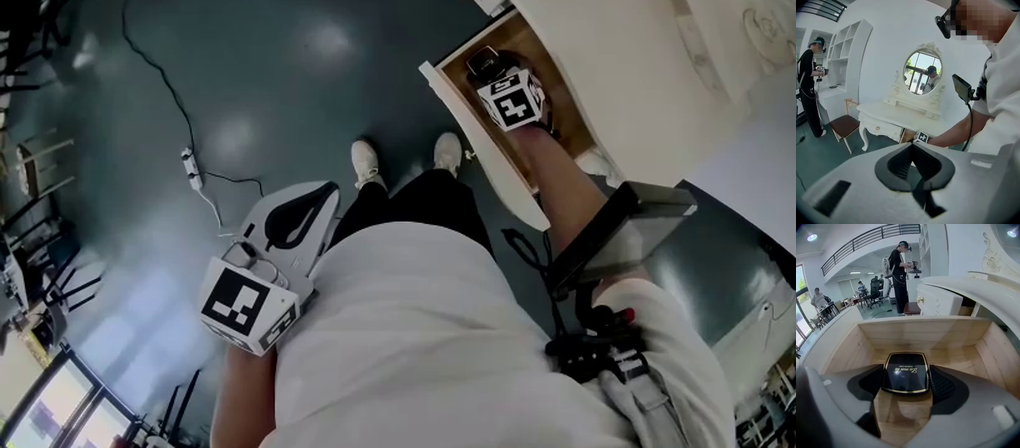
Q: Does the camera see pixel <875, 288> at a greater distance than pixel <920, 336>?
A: yep
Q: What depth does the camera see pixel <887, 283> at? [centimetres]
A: That's 118.7 centimeters.
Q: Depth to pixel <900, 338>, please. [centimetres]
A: Depth: 11.8 centimeters.
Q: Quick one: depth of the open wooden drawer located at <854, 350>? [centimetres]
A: It's about 9.5 centimeters away.
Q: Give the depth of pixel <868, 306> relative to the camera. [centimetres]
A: Close to 223.4 centimeters.
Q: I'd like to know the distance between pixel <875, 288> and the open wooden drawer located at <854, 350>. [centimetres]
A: Around 259.1 centimeters, point to point.
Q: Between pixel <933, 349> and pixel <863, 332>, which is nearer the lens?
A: Going with pixel <863, 332>.
